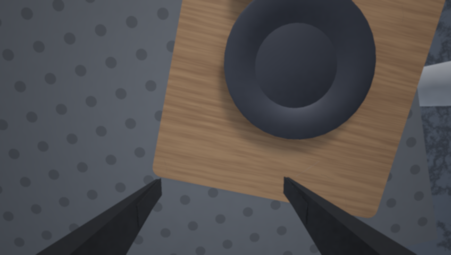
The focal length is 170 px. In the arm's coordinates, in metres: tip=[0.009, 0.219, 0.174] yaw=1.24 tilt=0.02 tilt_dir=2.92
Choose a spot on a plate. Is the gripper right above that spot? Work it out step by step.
Plate: pixel (299, 65)
Going straight down, the gripper lands at: (222, 154)
Gap right in the picture ≈ 0.107 m
Gap up in the picture ≈ 0.129 m
Picture right, in the arm's axes = (cos(yaw), sin(yaw)) = (cos(1.24), sin(1.24)) = (0.325, 0.946)
Picture up, in the arm's axes = (-sin(yaw), cos(yaw)) = (-0.946, 0.325)
Move = gap right × picture right + gap up × picture up = 0.107 × (0.325, 0.946) + 0.129 × (-0.946, 0.325) = (-0.087, 0.143) m
Goal = tip + move = (0.009, 0.219) + (-0.087, 0.143) = (-0.078, 0.362) m
Length of the move = √((-0.087)² + 0.143²) = 0.167 m
Lined up (within 0.02 m)? 0.167 ≥ 0.02, so no
